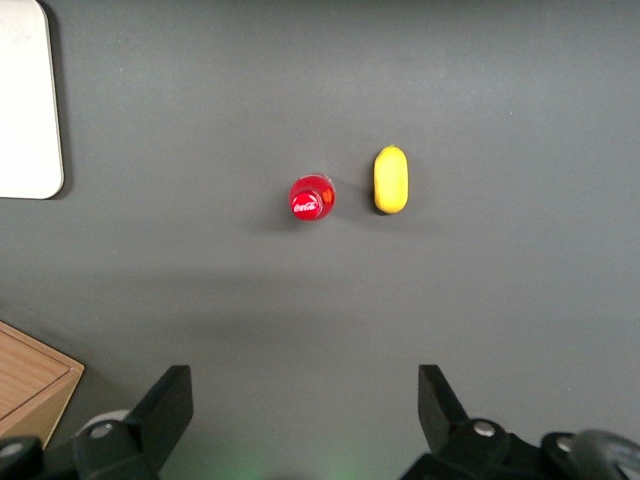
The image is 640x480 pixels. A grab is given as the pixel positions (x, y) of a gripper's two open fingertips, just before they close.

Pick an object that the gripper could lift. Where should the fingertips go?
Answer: [[365, 180], [411, 178]]

